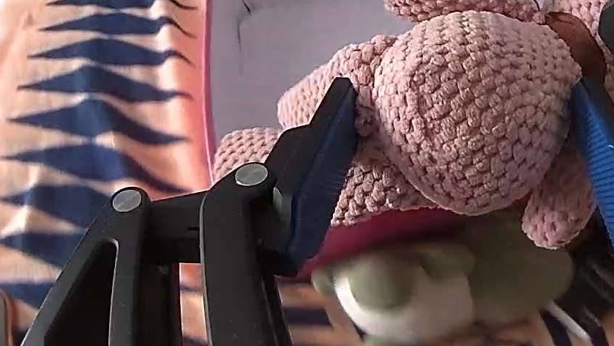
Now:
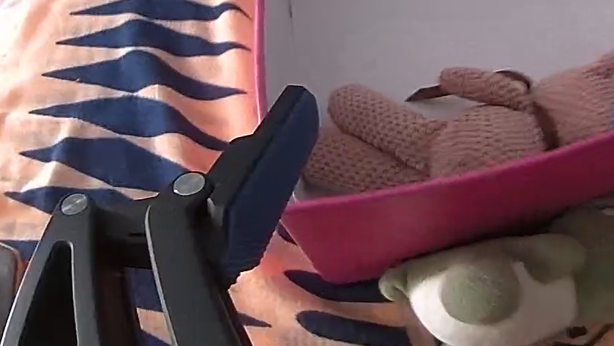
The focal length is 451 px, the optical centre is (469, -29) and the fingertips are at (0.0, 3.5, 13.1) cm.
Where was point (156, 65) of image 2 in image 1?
[110, 112]
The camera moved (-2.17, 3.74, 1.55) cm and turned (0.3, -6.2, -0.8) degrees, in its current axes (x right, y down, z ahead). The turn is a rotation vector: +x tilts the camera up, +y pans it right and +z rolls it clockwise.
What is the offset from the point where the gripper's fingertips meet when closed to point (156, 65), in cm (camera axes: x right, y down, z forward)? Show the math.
In image 1: (110, 112)
Lens distortion: too large to triangulate
Depth by eye ≈ 25.6 cm
Right of the camera ≈ -22.0 cm
Down from the camera ≈ 6.6 cm
Offset = (right, down, depth) - fingertips = (-22.0, 6.6, 25.6) - (0.0, 3.5, 13.1) = (-22.0, 3.1, 12.5) cm
Would closing now pinch that exact spot? no
